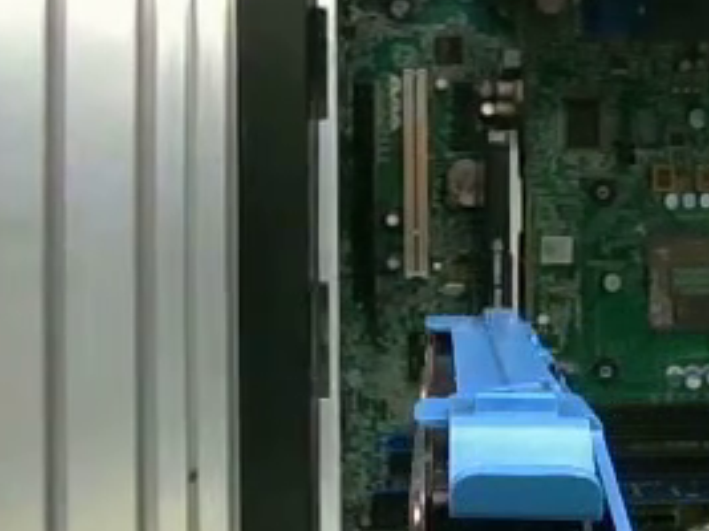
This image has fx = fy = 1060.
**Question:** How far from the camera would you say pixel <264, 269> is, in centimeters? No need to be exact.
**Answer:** 29 cm

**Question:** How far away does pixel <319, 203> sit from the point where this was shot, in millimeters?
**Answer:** 290 mm

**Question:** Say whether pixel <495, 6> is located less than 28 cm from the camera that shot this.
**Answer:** No

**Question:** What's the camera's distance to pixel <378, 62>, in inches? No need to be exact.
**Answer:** 17 in

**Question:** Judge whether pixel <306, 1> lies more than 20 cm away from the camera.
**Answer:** Yes

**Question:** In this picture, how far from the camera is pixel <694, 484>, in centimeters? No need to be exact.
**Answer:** 43 cm

